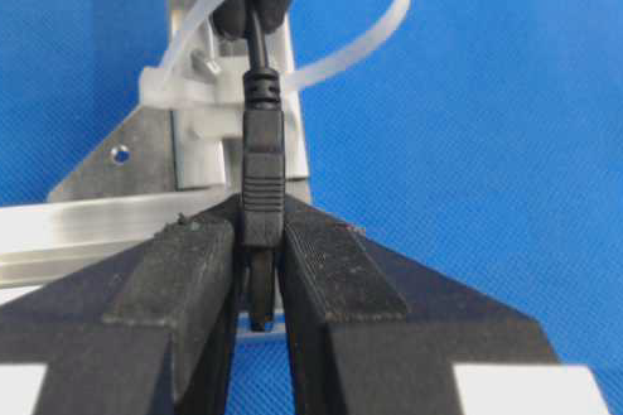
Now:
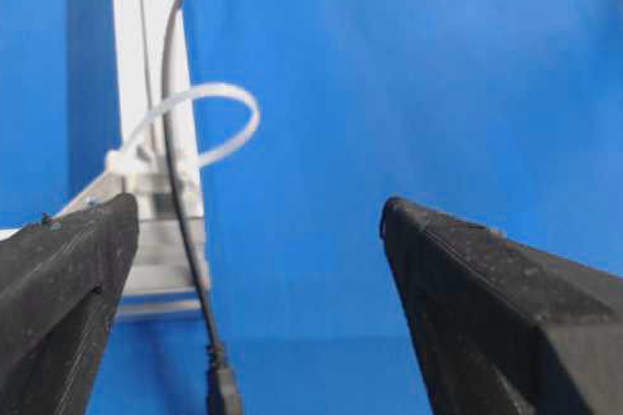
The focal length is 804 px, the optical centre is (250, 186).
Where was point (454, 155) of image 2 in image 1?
out of view
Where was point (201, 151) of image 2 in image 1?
[301, 62]
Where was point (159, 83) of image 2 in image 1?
out of view
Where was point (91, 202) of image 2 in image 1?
[118, 156]
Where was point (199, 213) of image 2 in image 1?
[302, 170]
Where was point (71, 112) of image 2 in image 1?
[91, 3]
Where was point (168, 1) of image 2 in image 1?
out of view
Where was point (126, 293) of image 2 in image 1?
hidden
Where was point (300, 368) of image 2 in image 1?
out of view
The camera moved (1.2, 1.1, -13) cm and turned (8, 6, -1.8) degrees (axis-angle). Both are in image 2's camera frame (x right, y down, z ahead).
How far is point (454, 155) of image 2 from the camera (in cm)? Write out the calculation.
In image 1: out of view, so can't triangulate
Estimated depth: about 37.2 cm
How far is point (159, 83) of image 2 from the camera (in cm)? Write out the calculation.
In image 1: out of view, so can't triangulate
Estimated depth: about 33.3 cm
